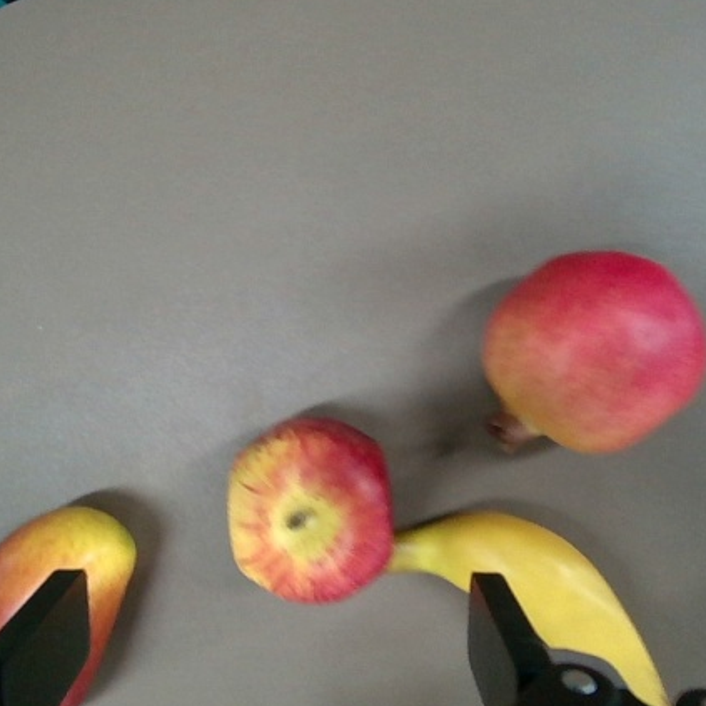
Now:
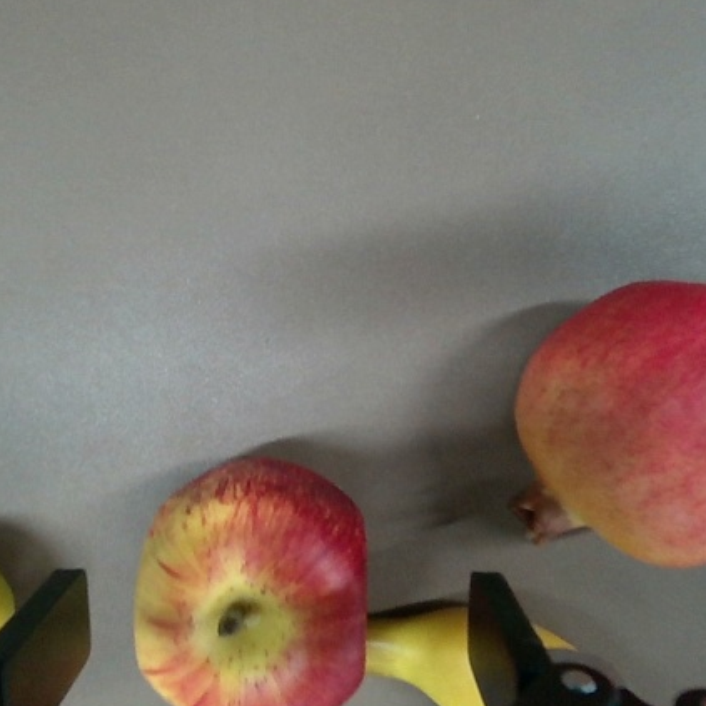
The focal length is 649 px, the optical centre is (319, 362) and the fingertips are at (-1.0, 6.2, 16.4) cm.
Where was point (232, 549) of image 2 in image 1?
[292, 470]
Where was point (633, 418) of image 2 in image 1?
[552, 348]
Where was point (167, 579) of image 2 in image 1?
[250, 495]
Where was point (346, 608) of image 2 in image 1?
[374, 501]
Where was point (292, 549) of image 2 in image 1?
[333, 466]
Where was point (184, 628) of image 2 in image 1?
[265, 527]
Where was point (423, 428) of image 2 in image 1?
[420, 382]
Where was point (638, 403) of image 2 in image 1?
[554, 337]
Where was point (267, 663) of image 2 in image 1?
[325, 547]
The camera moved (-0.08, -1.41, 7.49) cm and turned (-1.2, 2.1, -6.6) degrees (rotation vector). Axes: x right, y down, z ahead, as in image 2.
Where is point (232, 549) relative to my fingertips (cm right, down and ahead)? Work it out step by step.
Same point in image 1: (292, 470)
Lens distortion: small
Without the rotation = (292, 470) rotated by (1.2, -2.1, 6.6) degrees = (257, 451)
Parallax in y = 451 − 549 = -98 px
Pixels from centre = 451 − 362 = 89 px
Depth = (focal length × move down − pixels from centre × move ahead) / parallax = (649 × (-1.41) − 89 × 7.49) / (-98) = (-915.09 − 666.61) / (-98) = -1581.7 / (-98) = 16.1 cm
Right of the camera = (x − centre x) × depth / focal length = (232 − 319) × 16.1 / 649 = -2.2 cm
Down from the camera = (y − centre y) × depth / focal length = (549 − 362) × 16.1 / 649 = 4.6 cm
Offset = (right, down, depth) − fingertips = (-2.2, 4.6, 16.1) − (-1.0, 6.2, 16.4) = (-1.2, -1.6, -0.3) cm
Between the fingers? maybe
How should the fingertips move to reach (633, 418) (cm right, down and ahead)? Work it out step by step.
Same point in image 1: (552, 348)
Lens distortion: small
Without the rotation = (552, 348) rotated by (1.2, -2.1, 6.6) degrees = (526, 360)
Parallax in x = 526 − 633 = -107 px
Pixels from centre = 526 − 319 = 207 px
Depth = (focal length × move right − pixels from centre × move ahead) / parallax = (649 × (-0.08) − 207 × 7.49) / (-107) = (-51.92 − 1550.43) / (-107) = -1602.35 / (-107) = 15.0 cm
Right of the camera = (x − centre x) × depth / focal length = (633 − 319) × 15.0 / 649 = 7.3 cm
Down from the camera = (y − centre y) × depth / focal length = (418 − 362) × 15.0 / 649 = 1.3 cm
Offset = (right, down, depth) − fingertips = (7.3, 1.3, 15.0) − (-1.0, 6.2, 16.4) = (8.3, -4.9, -1.4) cm
Between the fingers? no
